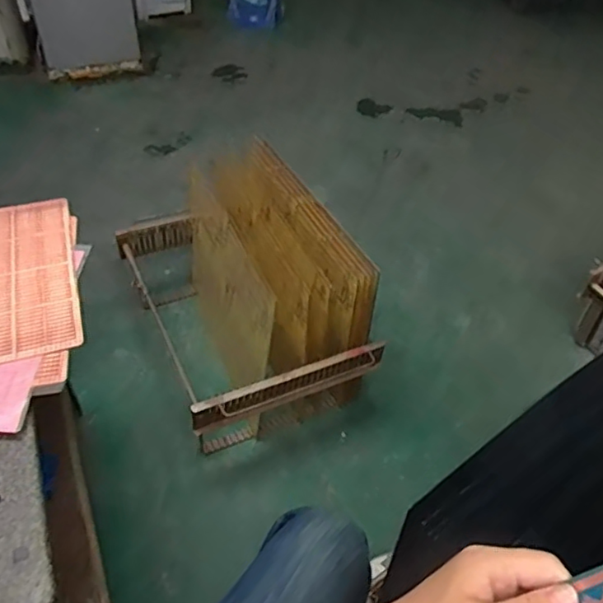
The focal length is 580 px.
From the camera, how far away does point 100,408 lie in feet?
4.102

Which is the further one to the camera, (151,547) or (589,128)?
(589,128)

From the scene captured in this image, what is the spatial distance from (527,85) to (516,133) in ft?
1.149

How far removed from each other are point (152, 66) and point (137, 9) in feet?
0.941

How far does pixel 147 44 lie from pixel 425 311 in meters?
1.605

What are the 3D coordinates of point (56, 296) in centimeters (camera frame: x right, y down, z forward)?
(-32.4, -0.7, 76.2)

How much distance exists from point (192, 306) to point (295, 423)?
0.431m

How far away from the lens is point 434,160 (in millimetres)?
1907

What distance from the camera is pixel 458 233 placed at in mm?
1686

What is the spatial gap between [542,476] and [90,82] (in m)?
2.017

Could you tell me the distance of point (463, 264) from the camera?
5.305 ft

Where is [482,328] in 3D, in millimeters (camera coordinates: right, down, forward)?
(456, 68, 1453)

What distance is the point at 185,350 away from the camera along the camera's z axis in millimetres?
1356

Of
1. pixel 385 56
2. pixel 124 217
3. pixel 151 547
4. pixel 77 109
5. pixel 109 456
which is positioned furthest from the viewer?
pixel 385 56

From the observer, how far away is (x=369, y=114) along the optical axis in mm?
2099

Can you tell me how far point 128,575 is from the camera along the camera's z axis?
3.338 feet

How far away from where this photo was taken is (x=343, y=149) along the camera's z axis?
6.588 ft

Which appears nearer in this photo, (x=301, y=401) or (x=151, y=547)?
(x=151, y=547)

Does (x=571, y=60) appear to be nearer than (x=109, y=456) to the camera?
No

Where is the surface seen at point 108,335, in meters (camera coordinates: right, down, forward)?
(-0.464, 0.082, 1.382)

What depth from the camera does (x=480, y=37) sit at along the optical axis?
2.581 m

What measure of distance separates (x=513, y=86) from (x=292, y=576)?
7.300 ft

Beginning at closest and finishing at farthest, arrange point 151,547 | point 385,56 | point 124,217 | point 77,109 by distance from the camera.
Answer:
1. point 151,547
2. point 124,217
3. point 77,109
4. point 385,56
